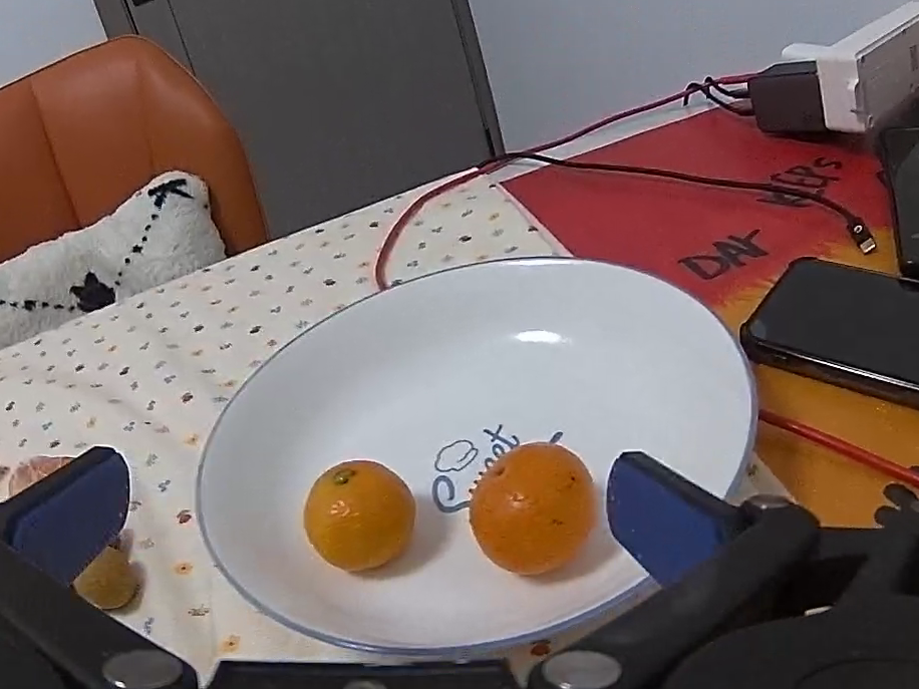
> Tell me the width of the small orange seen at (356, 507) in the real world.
38 mm
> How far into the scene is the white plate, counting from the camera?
336 mm
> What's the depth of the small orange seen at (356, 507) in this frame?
242 mm
